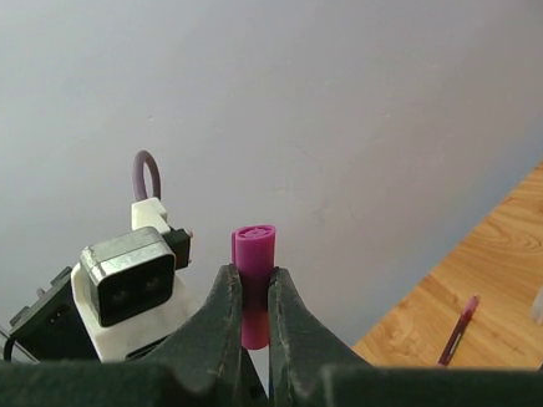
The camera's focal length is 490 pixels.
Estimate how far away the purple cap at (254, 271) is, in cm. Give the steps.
Real size ≈ 3.5 cm
Endpoints: (254, 225), (254, 349)
Size in the image = 349 - 225 = 124 px
Depth = focal length * real size / size in the image = 490 * 3.5 / 124 = 13.8 cm
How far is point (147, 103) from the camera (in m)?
0.734
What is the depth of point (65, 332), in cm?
28.7
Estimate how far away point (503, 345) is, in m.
0.507
